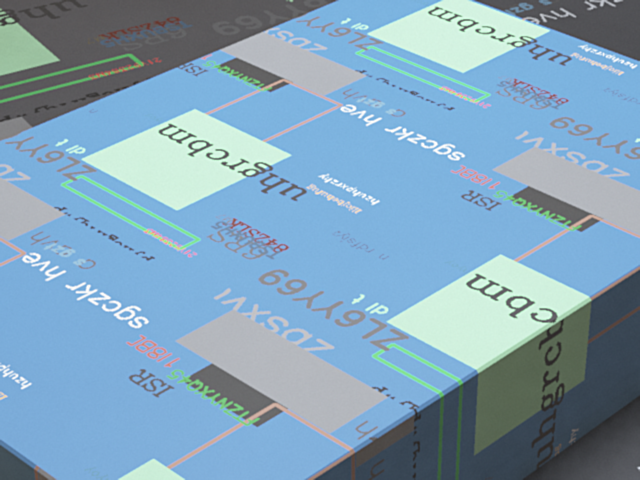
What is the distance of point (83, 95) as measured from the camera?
0.725 m

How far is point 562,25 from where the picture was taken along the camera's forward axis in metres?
0.782

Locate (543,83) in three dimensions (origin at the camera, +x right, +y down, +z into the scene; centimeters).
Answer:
(7.8, -5.5, 61.8)

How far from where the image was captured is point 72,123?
23.38 inches

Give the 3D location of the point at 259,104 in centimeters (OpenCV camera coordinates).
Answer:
(-2.1, -4.6, 60.5)

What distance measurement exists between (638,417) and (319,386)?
0.399ft

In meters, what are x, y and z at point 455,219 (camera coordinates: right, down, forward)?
(0.041, -0.006, 0.539)

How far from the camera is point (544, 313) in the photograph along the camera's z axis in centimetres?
49.5

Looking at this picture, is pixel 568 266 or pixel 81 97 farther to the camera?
pixel 81 97

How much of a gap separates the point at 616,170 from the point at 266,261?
123 mm

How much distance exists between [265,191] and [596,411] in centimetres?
12.2

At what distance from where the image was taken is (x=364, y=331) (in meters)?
0.487

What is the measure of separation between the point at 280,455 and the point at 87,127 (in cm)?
18.9

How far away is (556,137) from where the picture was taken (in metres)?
0.584

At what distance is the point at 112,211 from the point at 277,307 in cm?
7.5

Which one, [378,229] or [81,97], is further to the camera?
[81,97]

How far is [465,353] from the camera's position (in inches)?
18.83

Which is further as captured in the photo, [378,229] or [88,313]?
[378,229]

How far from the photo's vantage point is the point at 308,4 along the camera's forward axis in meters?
0.803

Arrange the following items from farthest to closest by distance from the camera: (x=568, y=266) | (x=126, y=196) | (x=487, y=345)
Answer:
(x=126, y=196)
(x=568, y=266)
(x=487, y=345)

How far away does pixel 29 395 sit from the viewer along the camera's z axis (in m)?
0.463

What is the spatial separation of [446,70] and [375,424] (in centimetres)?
20.8

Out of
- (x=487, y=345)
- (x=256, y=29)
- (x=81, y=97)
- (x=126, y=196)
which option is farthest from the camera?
(x=256, y=29)
